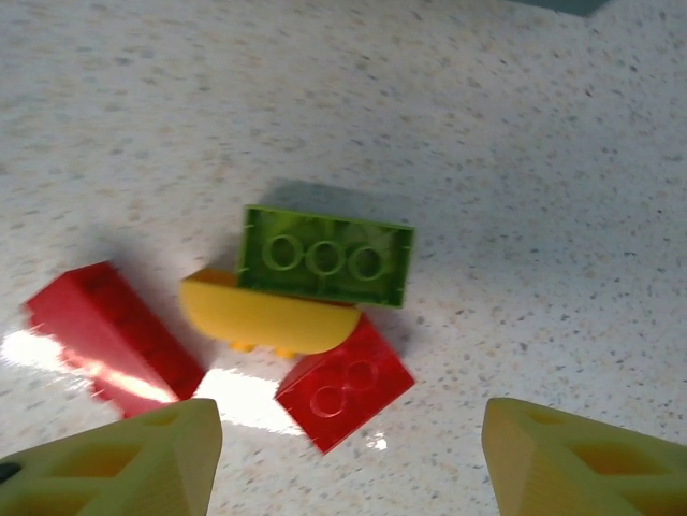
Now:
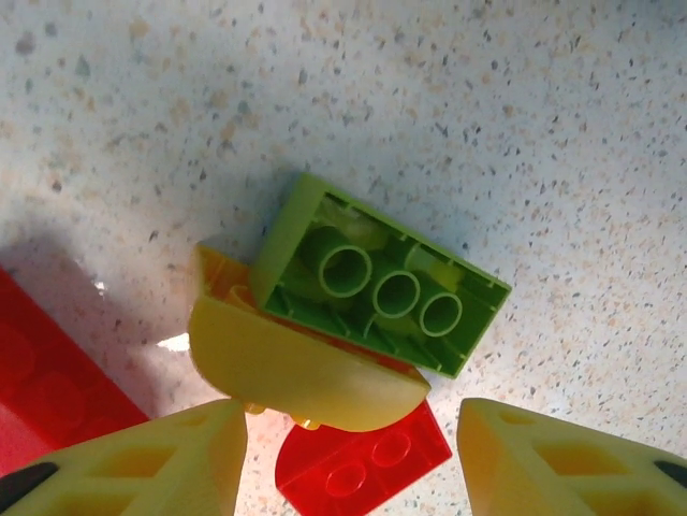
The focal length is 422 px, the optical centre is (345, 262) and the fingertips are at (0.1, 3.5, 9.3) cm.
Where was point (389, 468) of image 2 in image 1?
[363, 392]
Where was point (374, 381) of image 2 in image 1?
[322, 316]
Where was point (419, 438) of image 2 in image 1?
[383, 366]
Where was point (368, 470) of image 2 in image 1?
[346, 393]
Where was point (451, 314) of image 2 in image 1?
[377, 261]
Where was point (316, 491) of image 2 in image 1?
[305, 408]
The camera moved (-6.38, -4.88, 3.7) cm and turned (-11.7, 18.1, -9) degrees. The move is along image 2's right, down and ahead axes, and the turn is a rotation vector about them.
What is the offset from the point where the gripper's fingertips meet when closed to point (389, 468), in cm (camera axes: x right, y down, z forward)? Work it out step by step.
Same point in image 1: (363, 392)
Lens distortion: small
With the camera's turn undone = (363, 392) rotated by (11.7, -18.1, 9) degrees = (215, 296)
Parallax in x = 215 − 389 = -174 px
Pixels from centre = 215 − 345 = -130 px
Depth = (focal length × move right − pixels from centre × move ahead) ÷ parallax = (422 × (-6.38) − (-130) × 3.7) ÷ (-174) = (-2692.36 − (-481)) ÷ (-174) = -2211.36 ÷ (-174) = 12.7 cm
Right of the camera = (x − centre x) × depth ÷ focal length = (389 − 345) × 12.7 ÷ 422 = 1.3 cm
Down from the camera = (y − centre y) × depth ÷ focal length = (468 − 262) × 12.7 ÷ 422 = 6.2 cm
Offset = (right, down, depth) − fingertips = (1.3, 6.2, 12.7) − (0.1, 3.5, 9.3) = (1.2, 2.7, 3.4) cm
Between the fingers? no
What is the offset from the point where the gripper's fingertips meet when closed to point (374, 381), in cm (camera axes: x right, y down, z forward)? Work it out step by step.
Same point in image 1: (322, 316)
Lens distortion: small
With the camera's turn undone = (322, 316) rotated by (11.7, -18.1, 9) degrees = (180, 214)
Parallax in x = 180 − 374 = -194 px
Pixels from centre = 180 − 345 = -165 px
Depth = (focal length × move right − pixels from centre × move ahead) ÷ parallax = (422 × (-6.38) − (-165) × 3.7) ÷ (-194) = (-2692.36 − (-610.5)) ÷ (-194) = -2081.86 ÷ (-194) = 10.7 cm
Right of the camera = (x − centre x) × depth ÷ focal length = (374 − 345) × 10.7 ÷ 422 = 0.7 cm
Down from the camera = (y − centre y) × depth ÷ focal length = (381 − 262) × 10.7 ÷ 422 = 3.0 cm
Offset = (right, down, depth) − fingertips = (0.7, 3.0, 10.7) − (0.1, 3.5, 9.3) = (0.6, -0.5, 1.4) cm
Between the fingers? maybe
